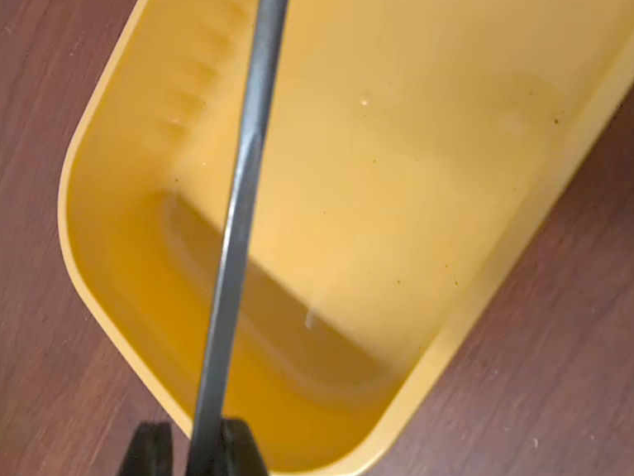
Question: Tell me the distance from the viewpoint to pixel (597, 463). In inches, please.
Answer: approx. 8in

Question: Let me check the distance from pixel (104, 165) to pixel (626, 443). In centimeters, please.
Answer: approx. 21cm

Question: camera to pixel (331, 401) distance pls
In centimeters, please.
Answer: approx. 24cm

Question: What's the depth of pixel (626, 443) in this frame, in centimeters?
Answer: approx. 21cm

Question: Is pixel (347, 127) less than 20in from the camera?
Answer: yes

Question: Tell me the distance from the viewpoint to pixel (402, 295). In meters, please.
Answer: approx. 0.23m

